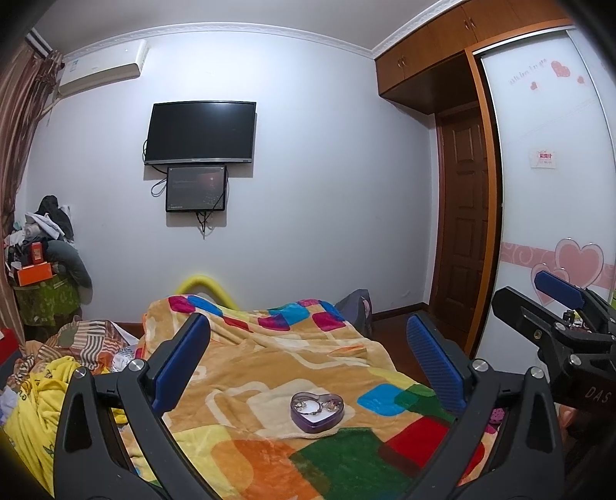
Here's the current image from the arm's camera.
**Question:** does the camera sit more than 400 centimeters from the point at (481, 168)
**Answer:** No

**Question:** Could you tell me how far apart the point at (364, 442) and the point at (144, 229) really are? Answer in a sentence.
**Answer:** The estimated distance from the point at (144, 229) to the point at (364, 442) is 162 centimeters.

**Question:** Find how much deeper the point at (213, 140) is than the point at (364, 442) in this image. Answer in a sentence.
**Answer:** Compared with the point at (364, 442), the point at (213, 140) is farther from the lens by 102 centimeters.

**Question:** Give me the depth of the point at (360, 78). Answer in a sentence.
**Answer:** The point at (360, 78) has a depth from the camera of 166 centimeters.

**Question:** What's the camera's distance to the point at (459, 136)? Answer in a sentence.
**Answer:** The point at (459, 136) appears at a camera distance of 166 centimeters.

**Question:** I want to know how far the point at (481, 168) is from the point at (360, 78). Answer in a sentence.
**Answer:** The real-world distance between the point at (481, 168) and the point at (360, 78) is approximately 129 centimeters.

